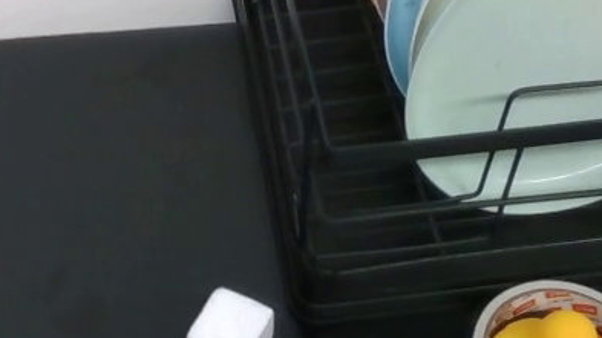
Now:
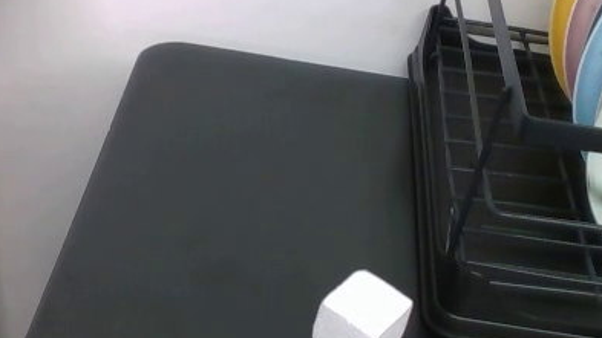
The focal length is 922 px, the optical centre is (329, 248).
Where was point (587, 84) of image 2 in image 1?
[396, 44]
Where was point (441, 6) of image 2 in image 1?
out of view
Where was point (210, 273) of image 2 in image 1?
[78, 316]
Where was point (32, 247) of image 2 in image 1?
out of view
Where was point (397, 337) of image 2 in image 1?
out of view
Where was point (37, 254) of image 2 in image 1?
out of view
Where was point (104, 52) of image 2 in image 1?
out of view
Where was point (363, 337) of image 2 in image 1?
out of view
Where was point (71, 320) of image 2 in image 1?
out of view
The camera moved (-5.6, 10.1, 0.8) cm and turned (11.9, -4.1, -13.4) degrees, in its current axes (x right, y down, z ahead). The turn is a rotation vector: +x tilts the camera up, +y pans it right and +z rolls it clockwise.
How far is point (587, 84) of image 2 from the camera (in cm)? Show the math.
In image 1: (396, 44)
Lens distortion: small
With the camera's turn undone = (396, 44) rotated by (-11.9, 4.1, 13.4) degrees = (483, 264)
Disparity in y = 264 - 84 = 180 px
Pixels from centre = 264 - 248 = 16 px
Depth = (focal length · move down - pixels from centre · move ahead) / disparity = (922 · 10.1 - 16 · 0.8) / 180 = (9312.2 - 12.8) / 180 = 9299.4 / 180 = 51.7 cm
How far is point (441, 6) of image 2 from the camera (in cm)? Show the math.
In image 1: out of view, so can't triangulate
Depth ≈ 71.4 cm
